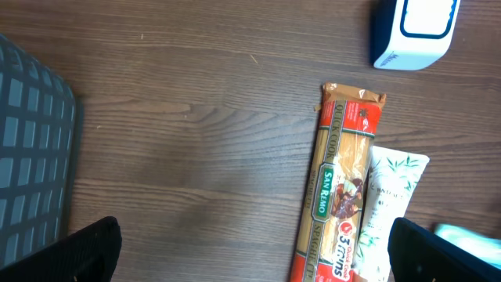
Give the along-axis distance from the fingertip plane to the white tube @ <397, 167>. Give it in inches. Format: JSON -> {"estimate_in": 9.4}
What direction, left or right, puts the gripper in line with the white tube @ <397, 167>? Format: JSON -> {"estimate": "right"}
